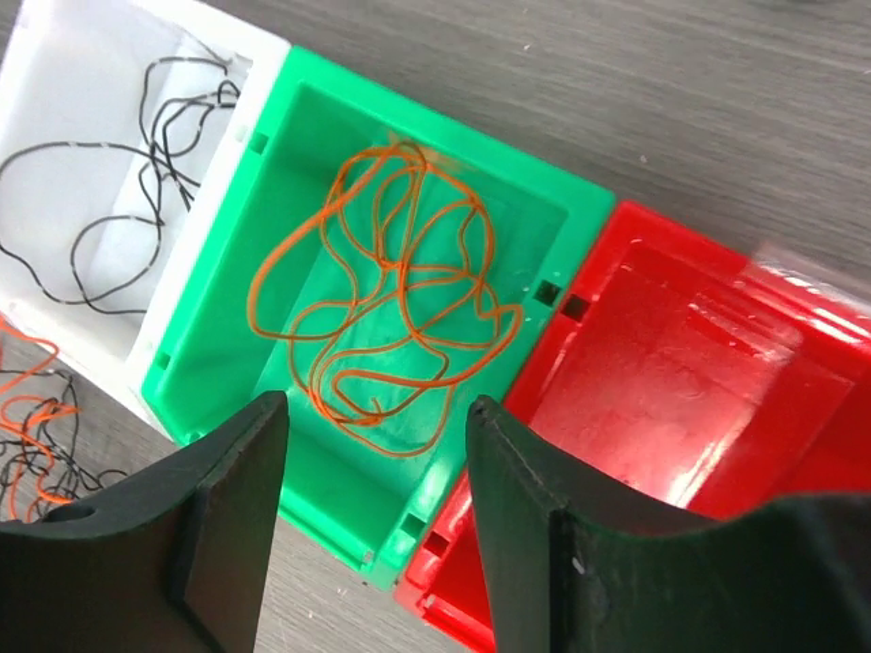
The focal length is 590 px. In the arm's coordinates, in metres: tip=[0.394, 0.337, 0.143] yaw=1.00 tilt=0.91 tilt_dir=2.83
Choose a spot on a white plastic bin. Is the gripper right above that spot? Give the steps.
White plastic bin: at (85, 46)
Going straight down, the gripper lands at: (459, 372)
Error right in the picture ≈ -0.147 m
Error up in the picture ≈ 0.138 m
Picture right, in the arm's axes = (cos(yaw), sin(yaw)) = (cos(1.00), sin(1.00)) = (0.540, 0.841)
Picture up, in the arm's axes = (-sin(yaw), cos(yaw)) = (-0.841, 0.540)
Move = error right × picture right + error up × picture up = -0.147 × (0.540, 0.841) + 0.138 × (-0.841, 0.540) = (-0.195, -0.049) m
Goal = tip + move = (0.394, 0.337) + (-0.195, -0.049) = (0.199, 0.288) m
Distance to move = √((-0.195)² + (-0.049)²) = 0.201 m
Lined up (within 0.02 m)? 0.201 ≥ 0.02, so no
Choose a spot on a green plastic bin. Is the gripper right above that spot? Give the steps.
Green plastic bin: at (361, 499)
Going straight down, the gripper lands at: (459, 372)
Error right in the picture ≈ -0.041 m
Error up in the picture ≈ -0.056 m
Picture right, in the arm's axes = (cos(yaw), sin(yaw)) = (cos(1.00), sin(1.00)) = (0.540, 0.841)
Picture up, in the arm's axes = (-sin(yaw), cos(yaw)) = (-0.841, 0.540)
Move = error right × picture right + error up × picture up = -0.041 × (0.540, 0.841) + (-0.056) × (-0.841, 0.540) = (0.025, -0.065) m
Goal = tip + move = (0.394, 0.337) + (0.025, -0.065) = (0.419, 0.272) m
Distance to move = √(0.025² + (-0.065)²) = 0.070 m
Lined up (within 0.02 m)? 0.070 ≥ 0.02, so no
